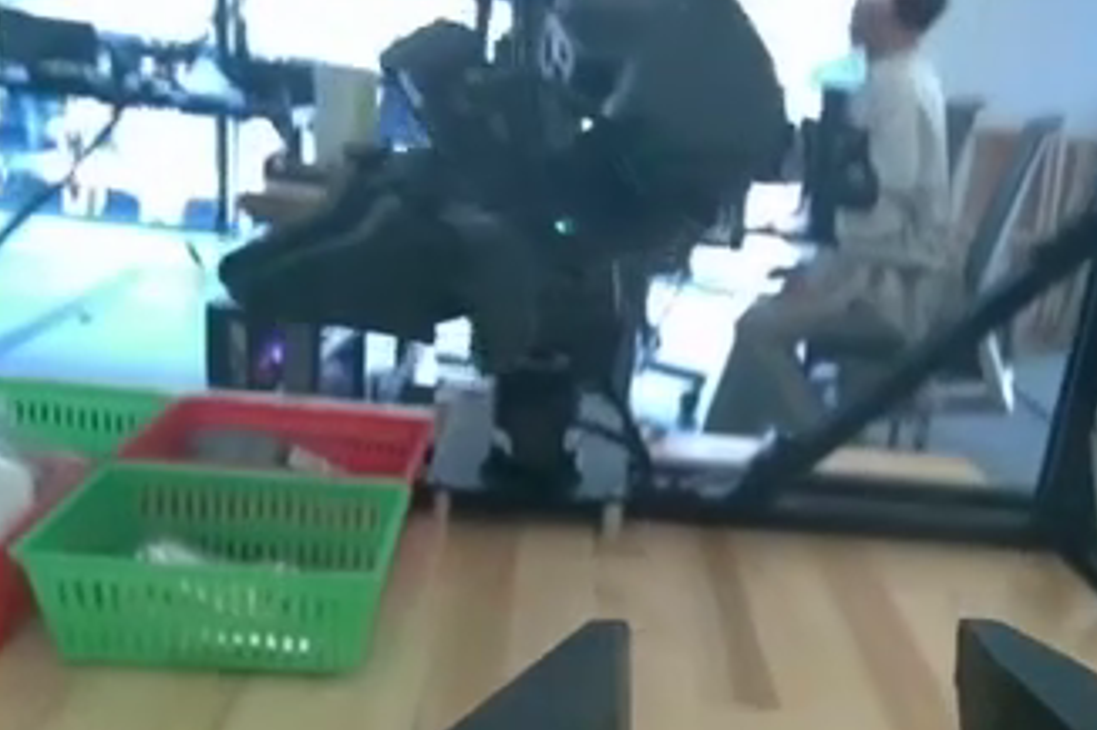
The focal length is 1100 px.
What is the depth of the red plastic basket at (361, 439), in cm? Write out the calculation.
True size: about 15.7 cm
Edges: (148, 424), (430, 445)
Size in the image = sqrt((430 - 148)^2 + (445 - 424)^2) = 283 px
Depth = focal length * true size / size in the image = 1100 * 15.7 / 283 = 61.0 cm
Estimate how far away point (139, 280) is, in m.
4.12
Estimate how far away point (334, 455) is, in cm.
66.6
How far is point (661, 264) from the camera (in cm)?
50.9
